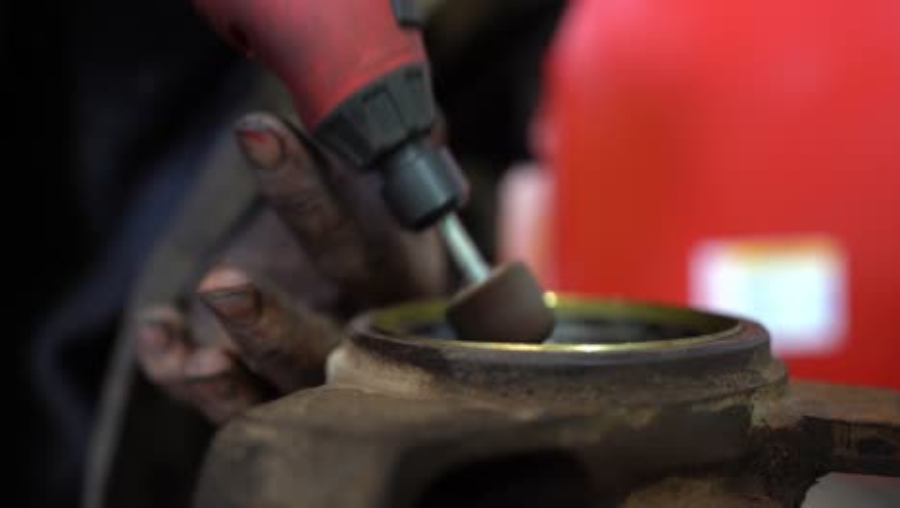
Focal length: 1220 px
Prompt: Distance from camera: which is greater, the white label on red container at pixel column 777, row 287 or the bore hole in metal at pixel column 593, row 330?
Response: the white label on red container

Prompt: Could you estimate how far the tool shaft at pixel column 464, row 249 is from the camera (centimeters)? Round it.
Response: 26cm

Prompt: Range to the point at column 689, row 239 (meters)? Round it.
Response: 0.43m

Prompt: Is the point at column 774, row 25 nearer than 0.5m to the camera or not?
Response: yes

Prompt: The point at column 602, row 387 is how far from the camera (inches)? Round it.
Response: 8in

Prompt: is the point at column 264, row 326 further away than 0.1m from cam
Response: yes

